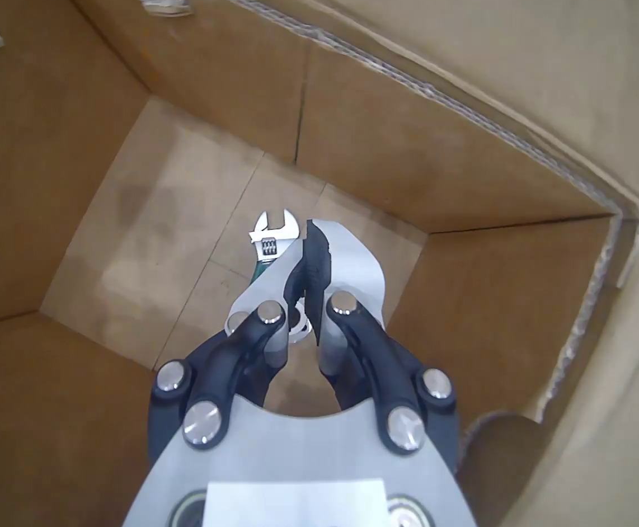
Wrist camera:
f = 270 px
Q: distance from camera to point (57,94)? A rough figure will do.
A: 0.14 meters
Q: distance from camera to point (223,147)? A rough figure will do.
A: 0.23 meters
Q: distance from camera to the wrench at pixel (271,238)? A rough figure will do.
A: 0.24 meters
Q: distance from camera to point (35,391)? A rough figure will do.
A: 0.16 meters
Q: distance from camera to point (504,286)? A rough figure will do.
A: 0.15 meters
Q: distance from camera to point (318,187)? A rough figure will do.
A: 0.24 meters
